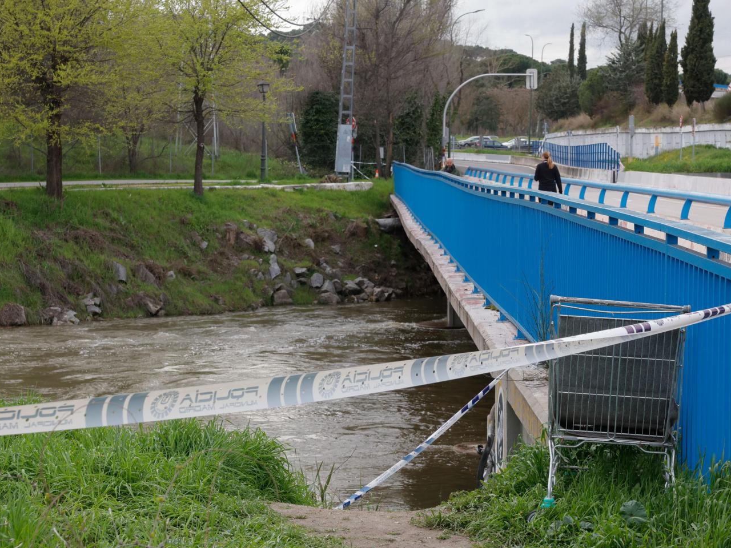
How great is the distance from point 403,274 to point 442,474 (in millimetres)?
22674

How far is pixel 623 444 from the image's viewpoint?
15.5 ft

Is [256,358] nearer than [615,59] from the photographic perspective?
Yes

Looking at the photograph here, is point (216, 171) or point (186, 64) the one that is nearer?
point (186, 64)

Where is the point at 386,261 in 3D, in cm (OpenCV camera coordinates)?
(80, -48, 3305)

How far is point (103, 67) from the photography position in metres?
26.1

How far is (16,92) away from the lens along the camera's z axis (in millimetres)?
25153

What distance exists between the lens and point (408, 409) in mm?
13358

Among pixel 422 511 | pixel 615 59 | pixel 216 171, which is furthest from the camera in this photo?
pixel 615 59

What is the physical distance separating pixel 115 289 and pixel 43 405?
21.5 metres

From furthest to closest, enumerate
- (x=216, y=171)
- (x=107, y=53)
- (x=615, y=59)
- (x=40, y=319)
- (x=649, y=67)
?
(x=615, y=59) > (x=649, y=67) > (x=216, y=171) > (x=107, y=53) > (x=40, y=319)

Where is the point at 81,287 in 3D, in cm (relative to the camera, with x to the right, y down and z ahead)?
(-801, 38, 2465)

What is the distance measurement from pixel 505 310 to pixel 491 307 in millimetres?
1283

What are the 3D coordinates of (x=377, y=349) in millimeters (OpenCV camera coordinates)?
(254, 1659, 19380)

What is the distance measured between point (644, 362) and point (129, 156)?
1548 inches

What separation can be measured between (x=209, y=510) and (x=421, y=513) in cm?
144

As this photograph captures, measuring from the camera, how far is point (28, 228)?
2561cm

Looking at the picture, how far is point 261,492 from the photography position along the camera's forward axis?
6.44 meters

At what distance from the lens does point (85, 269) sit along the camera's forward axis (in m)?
25.2

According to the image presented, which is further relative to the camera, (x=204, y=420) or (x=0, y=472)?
(x=204, y=420)

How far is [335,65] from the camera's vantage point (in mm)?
49627

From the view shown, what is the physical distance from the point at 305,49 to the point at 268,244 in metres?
33.3

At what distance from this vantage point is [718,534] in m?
3.89
